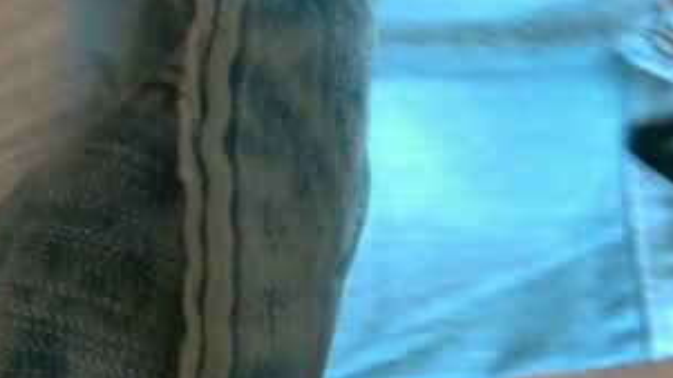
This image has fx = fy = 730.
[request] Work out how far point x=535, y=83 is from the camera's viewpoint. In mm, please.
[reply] It's about 366 mm away.
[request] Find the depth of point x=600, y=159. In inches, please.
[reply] The depth is 14.8 in.
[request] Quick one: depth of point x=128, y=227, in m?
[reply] Roughly 0.092 m from the viewpoint.
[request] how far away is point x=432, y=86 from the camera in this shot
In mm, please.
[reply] I'd estimate 356 mm.
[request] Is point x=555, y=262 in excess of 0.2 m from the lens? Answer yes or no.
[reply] yes
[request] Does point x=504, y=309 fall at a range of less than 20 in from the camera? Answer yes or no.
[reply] yes
